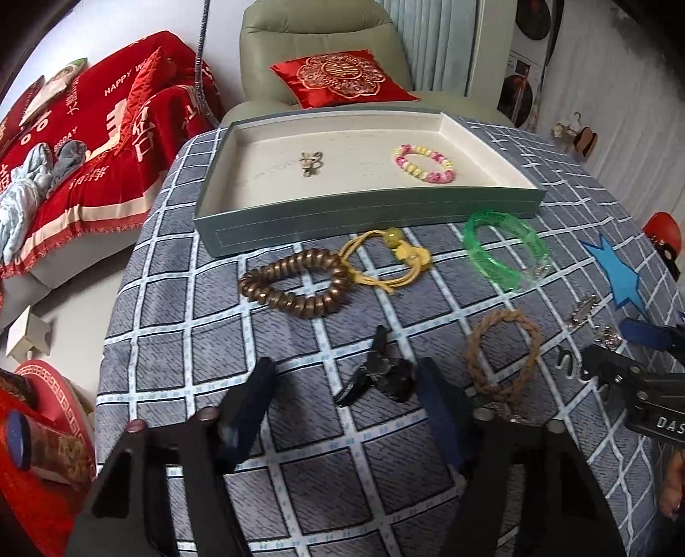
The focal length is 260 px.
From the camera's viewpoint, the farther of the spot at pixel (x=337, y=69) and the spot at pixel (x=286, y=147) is the spot at pixel (x=337, y=69).
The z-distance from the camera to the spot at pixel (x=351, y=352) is 13 cm.
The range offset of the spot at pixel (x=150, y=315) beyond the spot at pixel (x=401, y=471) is 4 cm.
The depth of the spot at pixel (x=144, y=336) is 13 cm.
